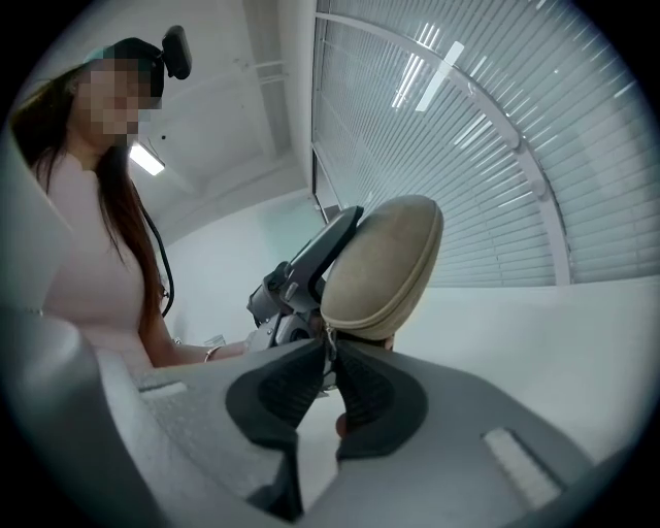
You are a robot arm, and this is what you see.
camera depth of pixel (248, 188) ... 229.8 centimetres
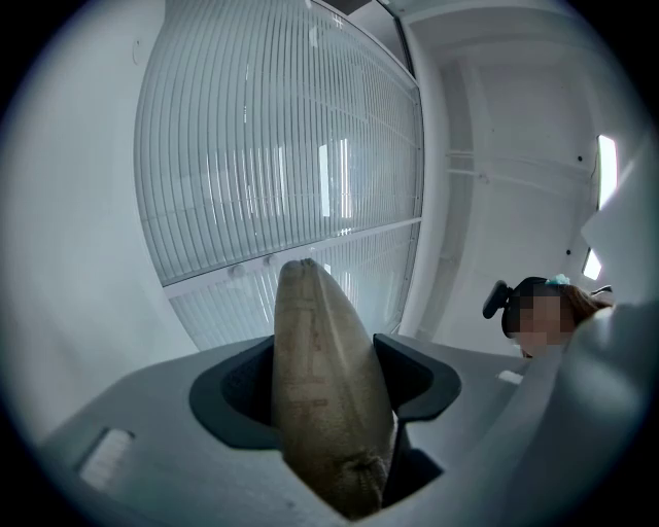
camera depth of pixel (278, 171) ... 38.8 centimetres
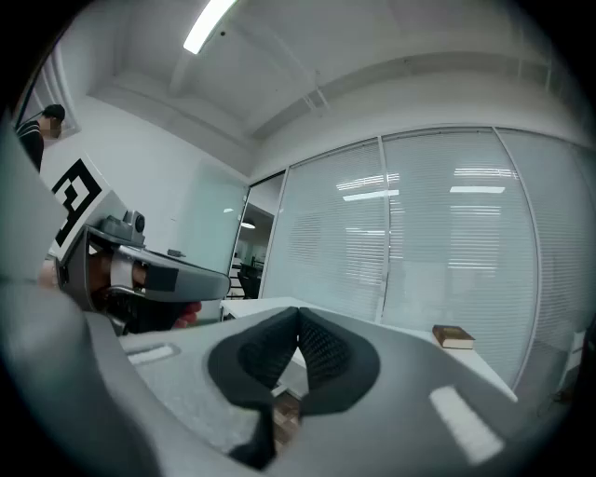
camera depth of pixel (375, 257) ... 86.3 centimetres
